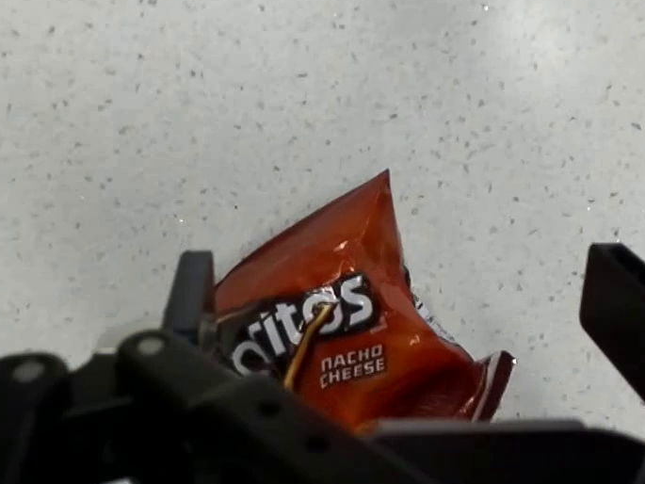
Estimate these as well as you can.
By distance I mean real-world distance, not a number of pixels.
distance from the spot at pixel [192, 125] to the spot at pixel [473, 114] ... 11.3 centimetres.
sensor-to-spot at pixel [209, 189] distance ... 28.4 centimetres.
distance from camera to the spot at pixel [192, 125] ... 27.5 centimetres.
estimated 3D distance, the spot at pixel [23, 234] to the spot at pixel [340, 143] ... 14.1 centimetres.
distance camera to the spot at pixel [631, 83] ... 27.7 centimetres.
